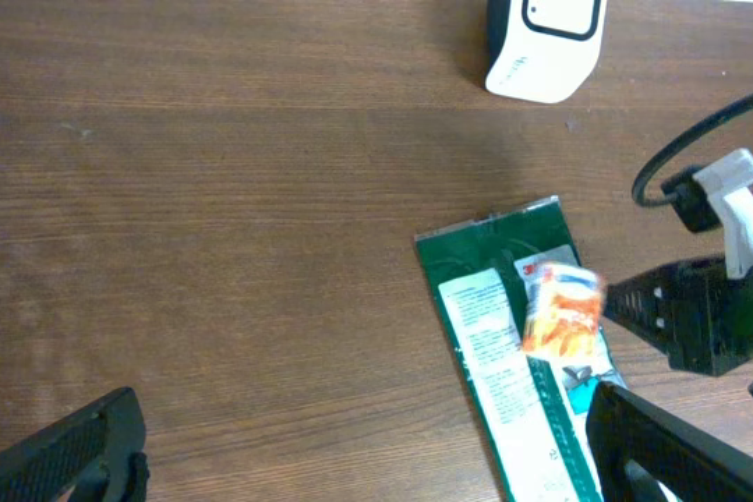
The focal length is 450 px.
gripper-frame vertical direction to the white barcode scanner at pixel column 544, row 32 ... up
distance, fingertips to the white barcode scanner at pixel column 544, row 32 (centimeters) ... 39.2
